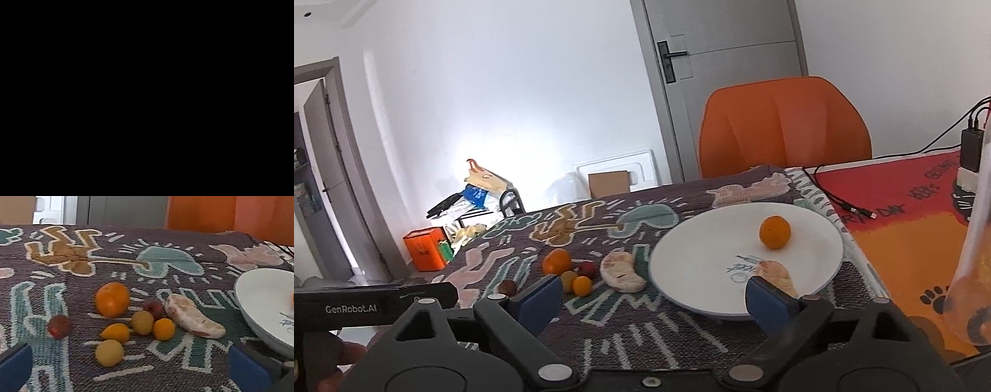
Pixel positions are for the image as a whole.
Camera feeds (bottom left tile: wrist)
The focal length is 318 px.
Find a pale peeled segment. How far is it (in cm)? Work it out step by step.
Pixel: (193, 321)
Edges: (166, 297), (216, 339)
Size in pixels = sqrt((216 - 166)**2 + (339 - 297)**2) = 65 px
Actual size ~ 7.9 cm
Depth = focal length * actual size / size in pixels = 318 * 7.9 / 65 = 38.6 cm
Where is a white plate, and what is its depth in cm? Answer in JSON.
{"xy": [263, 293], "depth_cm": 43.1}
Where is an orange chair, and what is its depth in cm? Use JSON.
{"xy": [235, 197], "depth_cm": 92.2}
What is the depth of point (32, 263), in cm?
44.9
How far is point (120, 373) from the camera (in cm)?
29.3
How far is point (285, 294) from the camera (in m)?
0.44
